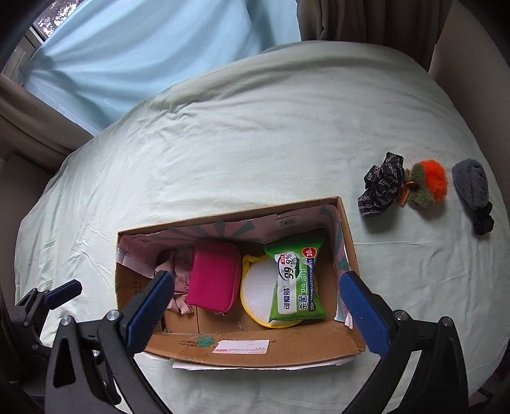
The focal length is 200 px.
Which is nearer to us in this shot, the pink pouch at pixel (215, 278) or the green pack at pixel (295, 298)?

The green pack is in front.

